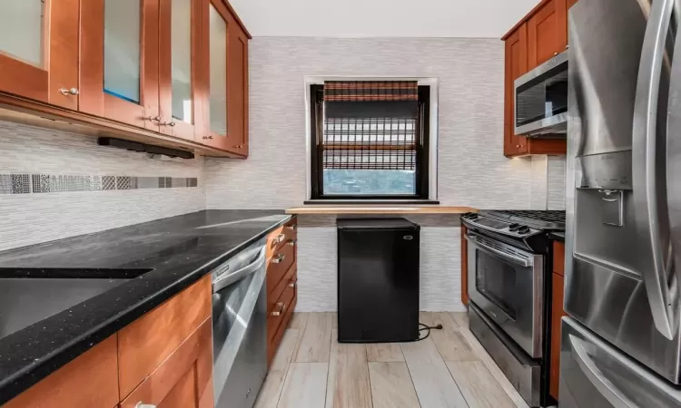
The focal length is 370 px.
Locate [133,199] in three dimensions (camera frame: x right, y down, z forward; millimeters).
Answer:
(-1120, -22, 2020)

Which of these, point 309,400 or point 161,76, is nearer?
point 161,76

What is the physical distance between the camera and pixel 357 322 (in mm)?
2570

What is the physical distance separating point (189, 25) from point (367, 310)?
2.02m

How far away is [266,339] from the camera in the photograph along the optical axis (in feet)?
6.47

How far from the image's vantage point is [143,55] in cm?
145

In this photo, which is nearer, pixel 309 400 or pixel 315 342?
pixel 309 400

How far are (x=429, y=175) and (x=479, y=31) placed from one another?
120 cm

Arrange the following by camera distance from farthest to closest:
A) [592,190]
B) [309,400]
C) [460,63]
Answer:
1. [460,63]
2. [309,400]
3. [592,190]

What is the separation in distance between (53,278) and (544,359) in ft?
6.82

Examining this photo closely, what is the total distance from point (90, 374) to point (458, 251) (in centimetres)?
294

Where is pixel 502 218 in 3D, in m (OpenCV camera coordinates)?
(1.07, 0.10, 2.47)

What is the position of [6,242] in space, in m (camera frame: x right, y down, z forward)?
(-1.13, 0.13, 1.26)

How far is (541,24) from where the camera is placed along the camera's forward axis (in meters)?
2.41

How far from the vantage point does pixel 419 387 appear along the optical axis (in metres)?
2.02

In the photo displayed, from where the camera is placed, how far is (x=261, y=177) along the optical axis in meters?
3.11

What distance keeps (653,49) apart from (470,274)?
6.64 feet

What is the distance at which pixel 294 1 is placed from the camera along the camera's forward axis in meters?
2.49

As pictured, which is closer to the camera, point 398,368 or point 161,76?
point 161,76

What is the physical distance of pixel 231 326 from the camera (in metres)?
1.39

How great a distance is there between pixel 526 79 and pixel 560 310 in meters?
1.32

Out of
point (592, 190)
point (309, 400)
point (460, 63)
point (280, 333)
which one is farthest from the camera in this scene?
point (460, 63)

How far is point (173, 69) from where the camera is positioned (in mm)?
1748
